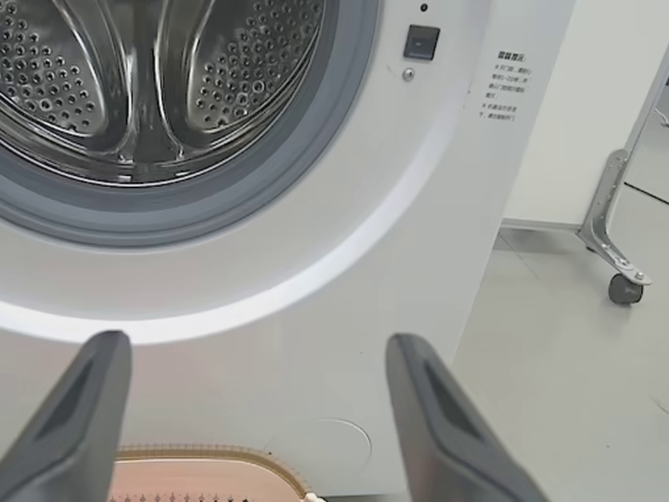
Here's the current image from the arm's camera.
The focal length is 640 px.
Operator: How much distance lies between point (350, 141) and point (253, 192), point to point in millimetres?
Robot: About 80 mm.
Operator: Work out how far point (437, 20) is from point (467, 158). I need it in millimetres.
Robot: About 99 mm.
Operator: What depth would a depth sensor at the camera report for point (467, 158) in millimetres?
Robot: About 484 mm.
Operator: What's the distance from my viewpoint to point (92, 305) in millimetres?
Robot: About 481 mm.
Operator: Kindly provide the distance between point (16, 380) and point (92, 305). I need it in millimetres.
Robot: About 92 mm.
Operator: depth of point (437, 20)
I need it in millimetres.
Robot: About 443 mm.
